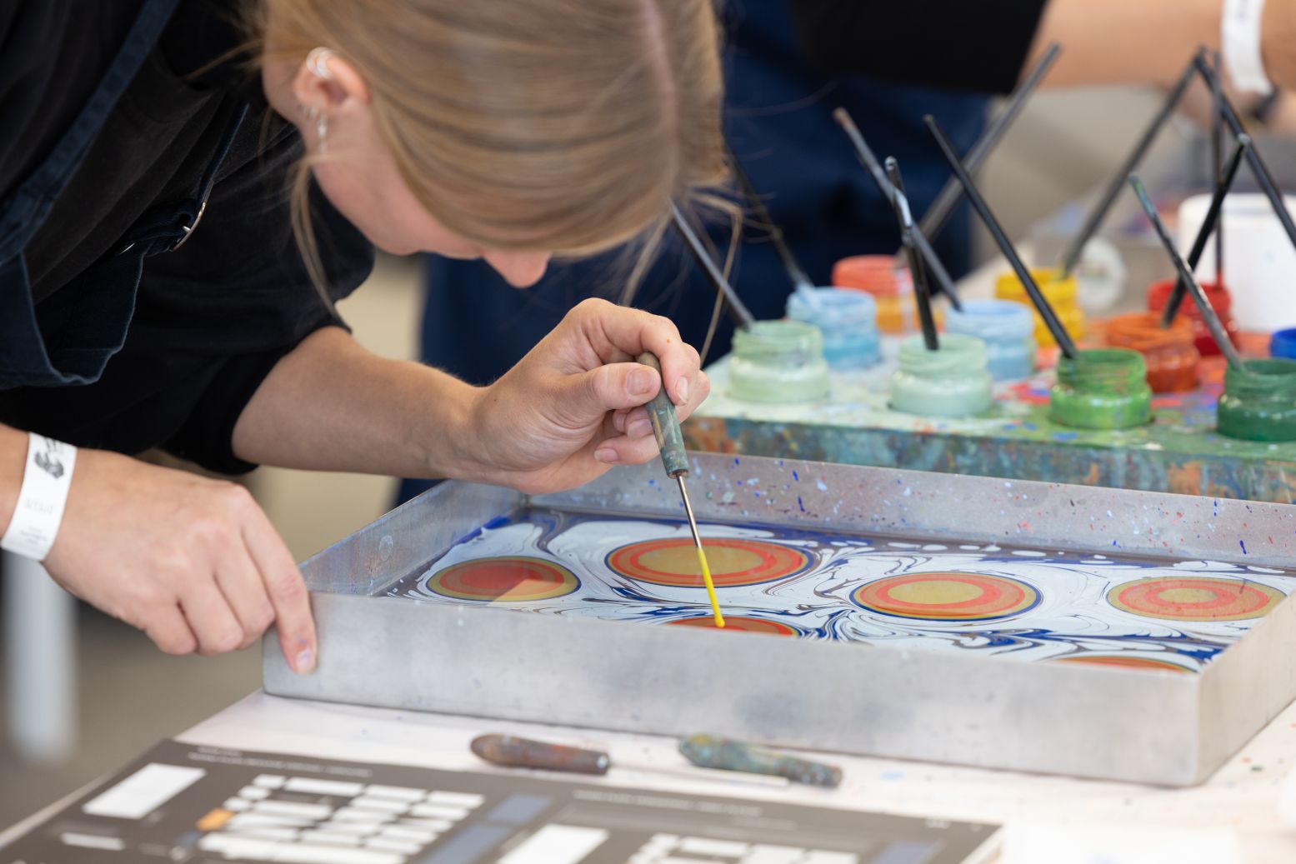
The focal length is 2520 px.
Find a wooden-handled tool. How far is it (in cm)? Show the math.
Location: (677, 468)
Endpoints: (646, 352), (721, 626)
Apparent size = √((721 - 646)² + (626 - 352)²) = 284 px
Real size ≈ 16.2 cm
Depth = focal length · real size / apparent size = 2520 · 16.2 / 284 = 143.7 cm
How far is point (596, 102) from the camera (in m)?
1.248
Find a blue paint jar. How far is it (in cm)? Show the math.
Location: (840, 324)
Endpoints: (801, 291), (878, 360)
Apparent size = √((878 - 801)² + (360 - 291)²) = 103 px
Real size ≈ 7.4 cm
Depth = focal length · real size / apparent size = 2520 · 7.4 / 103 = 181.0 cm
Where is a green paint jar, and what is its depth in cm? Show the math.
Location: (1102, 390)
Endpoints: (1048, 397), (1150, 387)
Apparent size = √((1150 - 1048)² + (397 - 387)²) = 102 px
Real size ≈ 6.5 cm
Depth = focal length · real size / apparent size = 2520 · 6.5 / 102 = 160.6 cm
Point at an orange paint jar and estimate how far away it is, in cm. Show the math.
Location: (1158, 348)
Endpoints: (1118, 317), (1197, 378)
Apparent size = √((1197 - 1118)² + (378 - 317)²) = 100 px
Real size ≈ 6.8 cm
Depth = focal length · real size / apparent size = 2520 · 6.8 / 100 = 171.4 cm
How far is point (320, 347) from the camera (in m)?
1.619
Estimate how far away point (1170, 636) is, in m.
1.339
